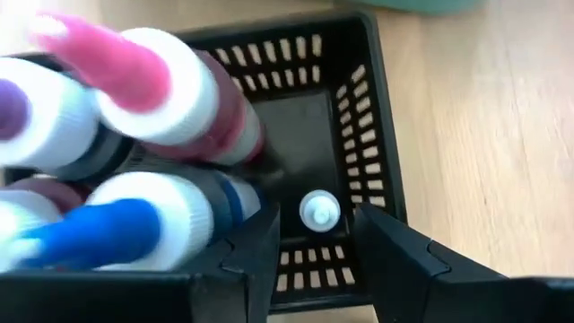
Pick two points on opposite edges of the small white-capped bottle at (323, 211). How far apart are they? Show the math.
True size ≈ 1.7 cm
Endpoints: (299, 211), (340, 211)
Apparent size = 340 - 299 = 41 px
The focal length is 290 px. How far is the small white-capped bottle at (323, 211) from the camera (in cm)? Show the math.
Depth = focal length × true size / apparent size = 290 × 1.7 / 41 = 12.0 cm
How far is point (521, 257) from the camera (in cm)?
15.4
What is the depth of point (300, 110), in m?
0.163
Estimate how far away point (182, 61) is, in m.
0.072
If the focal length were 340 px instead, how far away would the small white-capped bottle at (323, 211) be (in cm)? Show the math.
Depth = focal length × true size / apparent size = 340 × 1.7 / 41 = 14.1 cm
